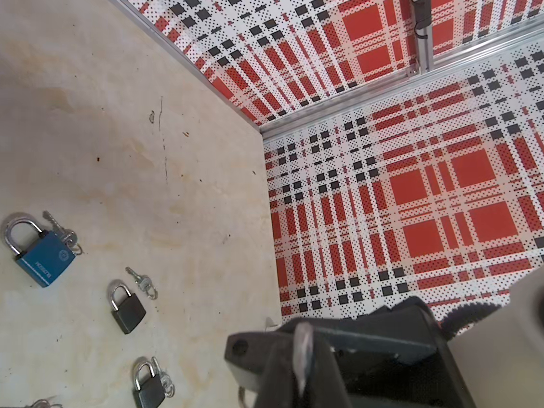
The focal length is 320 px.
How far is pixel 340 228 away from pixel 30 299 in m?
0.60

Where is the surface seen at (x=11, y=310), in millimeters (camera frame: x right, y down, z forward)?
(-222, 84, 310)

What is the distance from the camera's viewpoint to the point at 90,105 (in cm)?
42.3

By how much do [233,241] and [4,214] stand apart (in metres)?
0.37

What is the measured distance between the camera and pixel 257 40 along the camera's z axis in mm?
662

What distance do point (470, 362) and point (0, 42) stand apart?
0.47m

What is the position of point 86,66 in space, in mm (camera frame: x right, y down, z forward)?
(-237, -168, 431)

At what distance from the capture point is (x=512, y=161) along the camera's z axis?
0.64 metres

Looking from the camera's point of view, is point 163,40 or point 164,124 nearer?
point 164,124

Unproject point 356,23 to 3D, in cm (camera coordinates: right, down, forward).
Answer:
(17.5, -34.6, 62.9)

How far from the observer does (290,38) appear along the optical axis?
2.168 feet

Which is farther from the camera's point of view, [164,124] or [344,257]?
[344,257]

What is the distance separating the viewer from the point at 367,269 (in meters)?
0.74

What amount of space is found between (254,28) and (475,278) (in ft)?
2.12

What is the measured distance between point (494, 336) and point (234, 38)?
65.8 cm

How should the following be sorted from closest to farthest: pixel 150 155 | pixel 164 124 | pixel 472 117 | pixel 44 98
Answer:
pixel 44 98 < pixel 150 155 < pixel 164 124 < pixel 472 117

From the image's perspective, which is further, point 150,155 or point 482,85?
point 482,85

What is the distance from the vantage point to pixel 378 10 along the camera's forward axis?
60.0 centimetres

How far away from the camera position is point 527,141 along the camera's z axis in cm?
63.3

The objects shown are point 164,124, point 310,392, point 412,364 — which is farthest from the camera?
point 164,124

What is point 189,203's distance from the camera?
0.55 m

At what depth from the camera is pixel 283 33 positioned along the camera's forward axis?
65.0 cm

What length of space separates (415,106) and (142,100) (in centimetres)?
61.2
